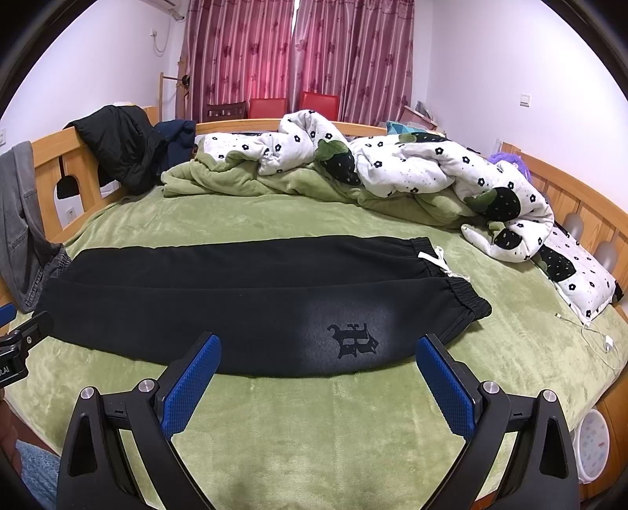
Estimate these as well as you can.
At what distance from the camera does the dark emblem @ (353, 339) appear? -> The dark emblem @ (353, 339) sits 328mm from the camera.
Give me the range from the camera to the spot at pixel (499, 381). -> In this image, the depth of the spot at pixel (499, 381) is roughly 276mm.
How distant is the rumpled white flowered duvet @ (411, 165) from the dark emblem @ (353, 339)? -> The Euclidean distance from the dark emblem @ (353, 339) to the rumpled white flowered duvet @ (411, 165) measures 564mm.
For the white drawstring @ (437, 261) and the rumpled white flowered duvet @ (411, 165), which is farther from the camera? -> Of the white drawstring @ (437, 261) and the rumpled white flowered duvet @ (411, 165), the one with the larger depth is the rumpled white flowered duvet.
